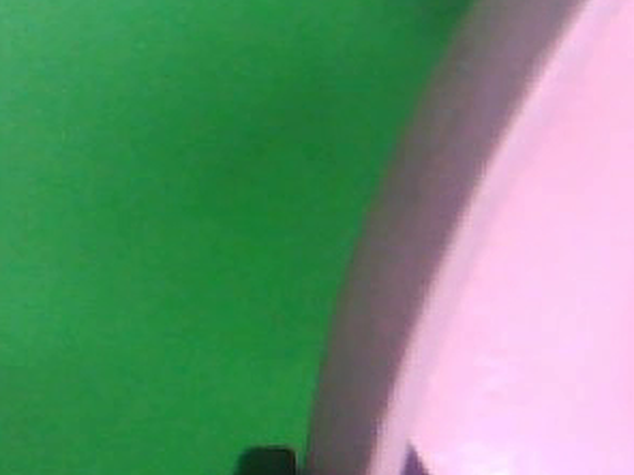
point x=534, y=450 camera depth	125 millimeters
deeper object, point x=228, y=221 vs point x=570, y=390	Point x=228, y=221
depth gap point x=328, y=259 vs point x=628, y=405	117 millimeters
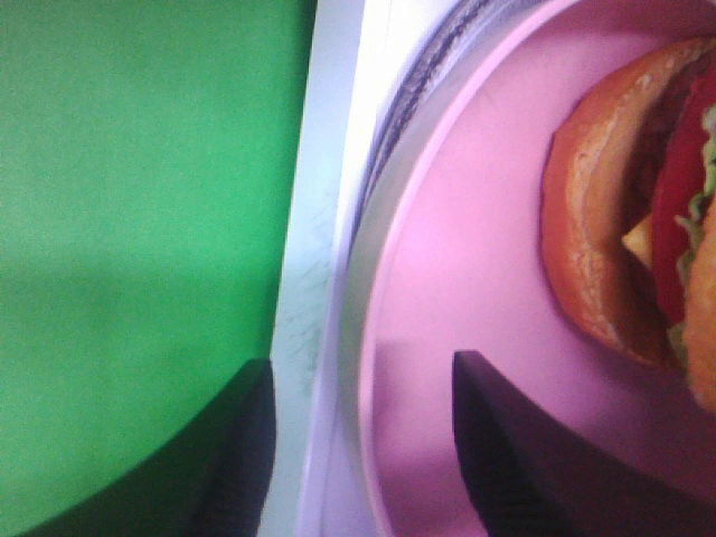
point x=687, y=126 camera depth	147 millimeters
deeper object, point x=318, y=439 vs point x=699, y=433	Point x=699, y=433
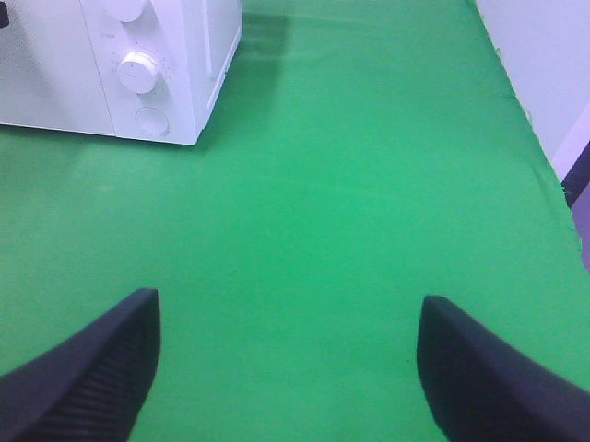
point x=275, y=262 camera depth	437 millimeters
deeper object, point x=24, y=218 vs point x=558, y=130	Point x=558, y=130
